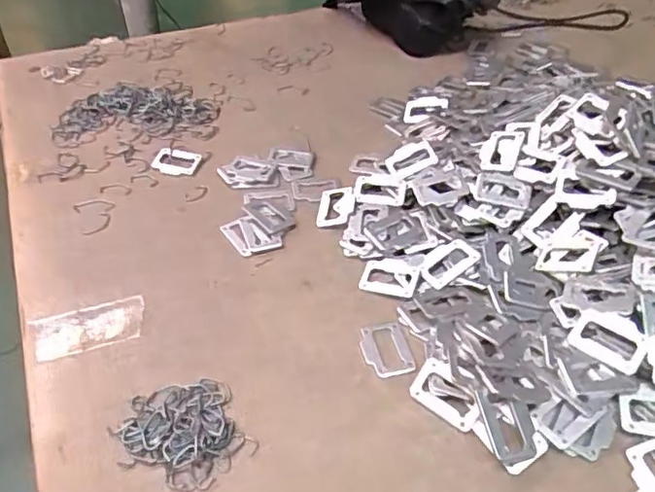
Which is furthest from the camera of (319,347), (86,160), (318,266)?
(86,160)

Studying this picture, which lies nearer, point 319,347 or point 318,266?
point 319,347

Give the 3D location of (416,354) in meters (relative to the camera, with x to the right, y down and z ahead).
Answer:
(0.072, 0.087, 0.463)

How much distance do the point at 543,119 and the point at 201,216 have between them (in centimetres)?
36.2

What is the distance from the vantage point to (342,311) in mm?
501

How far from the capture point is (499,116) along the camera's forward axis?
619mm

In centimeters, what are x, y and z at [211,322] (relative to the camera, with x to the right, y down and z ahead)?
(-9.9, 6.5, 49.2)

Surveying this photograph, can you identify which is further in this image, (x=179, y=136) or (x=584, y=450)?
(x=179, y=136)

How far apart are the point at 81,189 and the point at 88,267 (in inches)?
5.01

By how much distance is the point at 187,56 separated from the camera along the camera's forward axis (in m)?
0.833

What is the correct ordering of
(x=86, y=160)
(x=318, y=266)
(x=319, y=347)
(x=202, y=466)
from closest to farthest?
(x=202, y=466), (x=319, y=347), (x=318, y=266), (x=86, y=160)

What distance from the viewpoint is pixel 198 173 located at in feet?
2.093

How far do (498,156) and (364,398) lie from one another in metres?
0.289

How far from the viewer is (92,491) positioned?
1.245 ft

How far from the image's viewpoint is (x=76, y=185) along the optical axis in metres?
0.621

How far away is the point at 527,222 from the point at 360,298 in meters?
0.180

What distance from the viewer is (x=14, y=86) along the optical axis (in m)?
0.777

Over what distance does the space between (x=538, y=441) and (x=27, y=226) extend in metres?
0.494

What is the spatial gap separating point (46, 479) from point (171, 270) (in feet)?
0.651

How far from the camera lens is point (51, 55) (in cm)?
84.0

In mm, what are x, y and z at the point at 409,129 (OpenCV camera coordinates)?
(101, -142, 706)

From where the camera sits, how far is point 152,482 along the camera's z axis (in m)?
0.386

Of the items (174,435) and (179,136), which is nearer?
(174,435)
